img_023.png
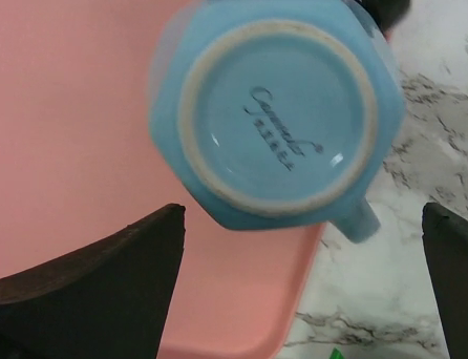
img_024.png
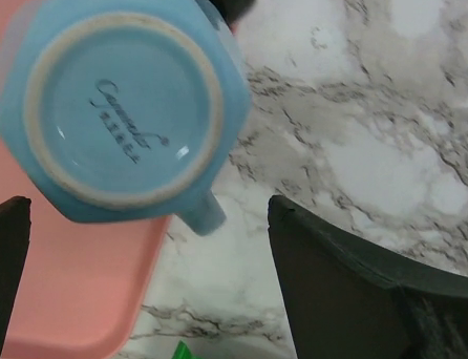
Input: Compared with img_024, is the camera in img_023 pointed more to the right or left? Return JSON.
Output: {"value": "left"}
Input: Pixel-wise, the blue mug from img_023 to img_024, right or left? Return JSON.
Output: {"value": "left"}
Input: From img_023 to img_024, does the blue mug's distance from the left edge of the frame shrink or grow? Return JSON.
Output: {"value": "shrink"}
